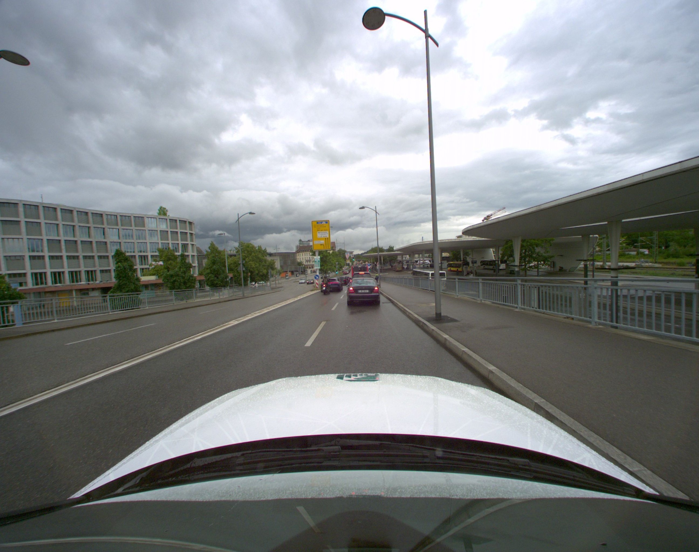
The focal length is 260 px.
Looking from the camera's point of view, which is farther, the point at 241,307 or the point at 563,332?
the point at 241,307

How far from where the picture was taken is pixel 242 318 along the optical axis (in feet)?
32.1

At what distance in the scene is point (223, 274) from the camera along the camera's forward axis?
27.3m

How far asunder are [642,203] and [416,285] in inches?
530

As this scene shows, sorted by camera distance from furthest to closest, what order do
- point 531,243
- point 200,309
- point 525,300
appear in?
1. point 531,243
2. point 200,309
3. point 525,300

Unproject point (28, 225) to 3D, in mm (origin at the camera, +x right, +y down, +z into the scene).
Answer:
(-70001, -10394, 56180)

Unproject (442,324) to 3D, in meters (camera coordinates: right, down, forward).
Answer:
(2.29, 1.29, 6.78)

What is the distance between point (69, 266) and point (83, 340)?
80673 mm

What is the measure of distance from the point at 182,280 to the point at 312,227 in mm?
15869

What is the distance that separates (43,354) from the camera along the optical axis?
5.93m

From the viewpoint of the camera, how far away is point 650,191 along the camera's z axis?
31.5ft

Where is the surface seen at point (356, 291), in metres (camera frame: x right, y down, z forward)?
(0.12, 0.82, 12.77)

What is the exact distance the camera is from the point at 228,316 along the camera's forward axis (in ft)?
36.5

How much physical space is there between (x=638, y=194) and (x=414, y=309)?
9670 millimetres

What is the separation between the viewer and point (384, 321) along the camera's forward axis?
8453 mm

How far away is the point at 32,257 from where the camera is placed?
2226 inches

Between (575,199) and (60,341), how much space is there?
19480 mm

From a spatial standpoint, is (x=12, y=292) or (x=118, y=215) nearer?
(x=12, y=292)

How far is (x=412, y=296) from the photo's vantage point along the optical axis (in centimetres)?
1458

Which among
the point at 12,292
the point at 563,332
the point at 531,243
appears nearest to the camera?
the point at 563,332

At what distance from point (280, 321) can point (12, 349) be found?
6.54m

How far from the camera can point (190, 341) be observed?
6296 millimetres

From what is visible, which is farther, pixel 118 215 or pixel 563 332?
pixel 118 215
